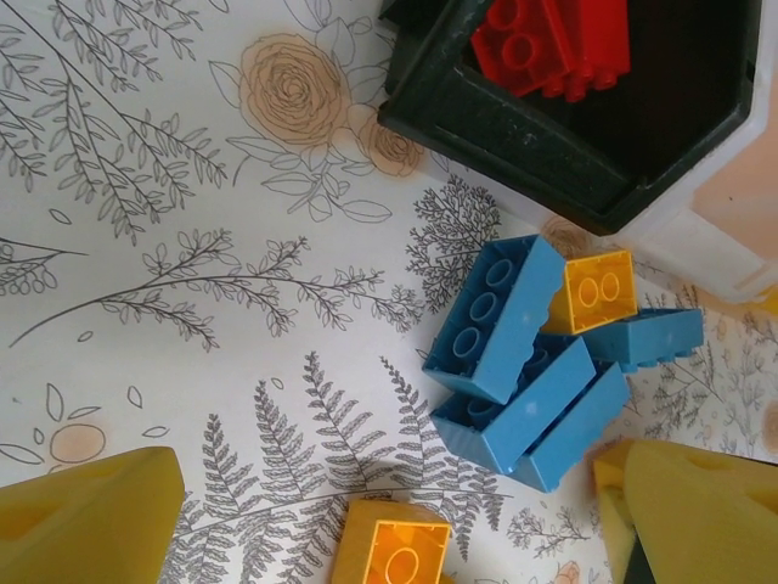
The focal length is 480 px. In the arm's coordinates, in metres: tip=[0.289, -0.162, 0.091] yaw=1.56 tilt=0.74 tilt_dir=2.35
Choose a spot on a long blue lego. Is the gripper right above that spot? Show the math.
Long blue lego: at (484, 432)
Spot straight below the gripper: (276, 405)
Offset right in the picture ~ 0.064 m
Offset up in the picture ~ -0.012 m
Picture right, in the arm's axes = (cos(yaw), sin(yaw)) = (cos(1.56), sin(1.56)) = (0.011, 1.000)
Picture up, in the arm's axes = (-sin(yaw), cos(yaw)) = (-1.000, 0.011)
Move = offset right * picture right + offset up * picture up = 0.064 * (0.011, 1.000) + (-0.012) * (-1.000, 0.011) = (0.013, 0.064) m
New position = tip + move = (0.289, -0.162) + (0.013, 0.064) = (0.302, -0.098) m
Distance to move = sqrt(0.013**2 + 0.064**2) = 0.065 m
Lined up (within 0.02 m)? 0.065 >= 0.02, so no
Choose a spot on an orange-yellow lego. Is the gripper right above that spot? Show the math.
Orange-yellow lego: at (596, 297)
Spot straight below the gripper: (276, 405)
Offset right in the picture ~ 0.139 m
Offset up in the picture ~ 0.036 m
Picture right, in the arm's axes = (cos(yaw), sin(yaw)) = (cos(1.56), sin(1.56)) = (0.011, 1.000)
Picture up, in the arm's axes = (-sin(yaw), cos(yaw)) = (-1.000, 0.011)
Move = offset right * picture right + offset up * picture up = 0.139 * (0.011, 1.000) + 0.036 * (-1.000, 0.011) = (-0.034, 0.139) m
New position = tip + move = (0.289, -0.162) + (-0.034, 0.139) = (0.255, -0.023) m
Distance to move = sqrt((-0.034)**2 + 0.139**2) = 0.143 m
Lined up (within 0.02 m)? 0.143 >= 0.02, so no
